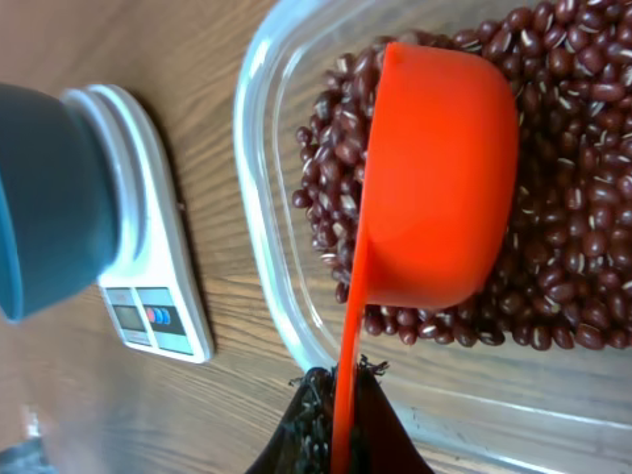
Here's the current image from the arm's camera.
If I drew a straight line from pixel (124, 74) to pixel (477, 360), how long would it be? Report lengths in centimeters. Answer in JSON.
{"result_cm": 33.5}
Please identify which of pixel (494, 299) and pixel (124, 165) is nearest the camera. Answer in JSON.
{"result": "pixel (494, 299)"}
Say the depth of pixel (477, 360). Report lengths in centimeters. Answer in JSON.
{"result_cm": 17.0}
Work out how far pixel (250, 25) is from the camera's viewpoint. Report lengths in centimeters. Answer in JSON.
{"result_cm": 23.1}
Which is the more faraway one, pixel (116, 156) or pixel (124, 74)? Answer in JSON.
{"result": "pixel (124, 74)"}
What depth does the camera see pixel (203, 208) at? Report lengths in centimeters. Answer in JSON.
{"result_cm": 30.1}
